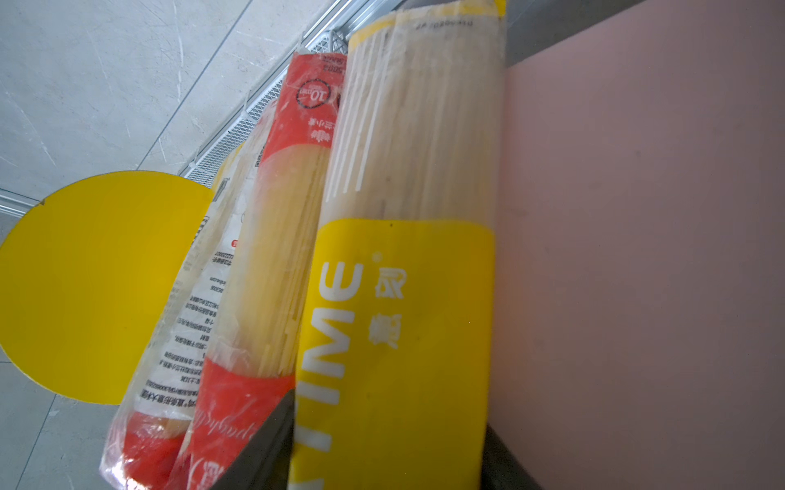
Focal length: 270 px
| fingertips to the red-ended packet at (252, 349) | 0.060m. |
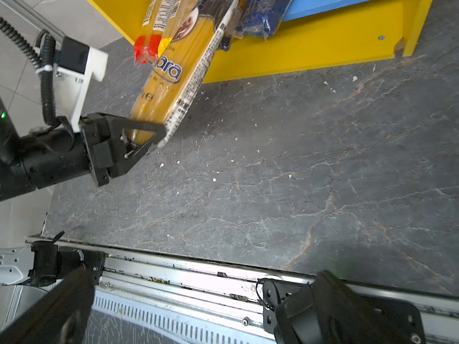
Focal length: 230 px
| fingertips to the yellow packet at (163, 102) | 0.243m. |
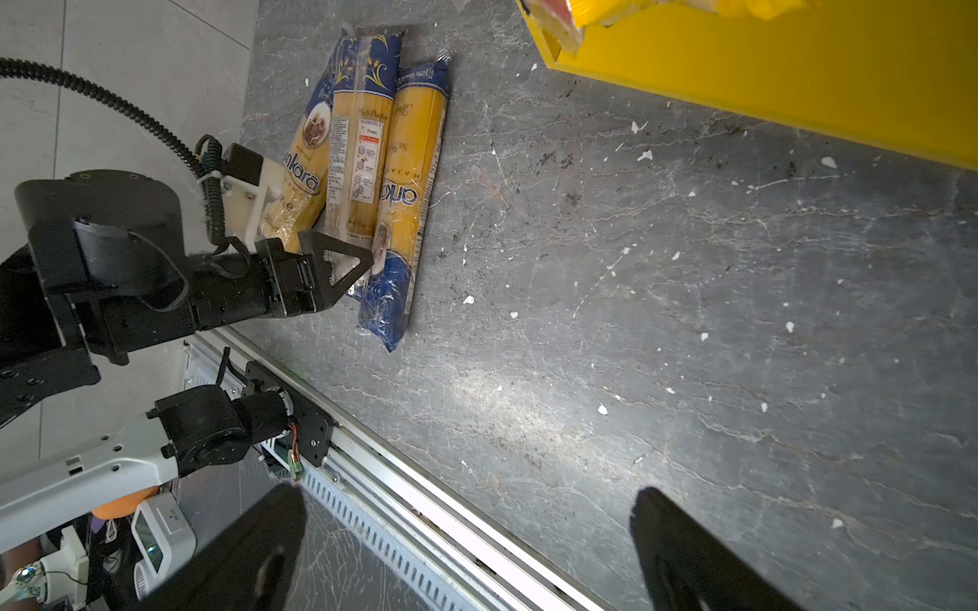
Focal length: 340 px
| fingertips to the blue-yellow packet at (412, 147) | 0.333m. |
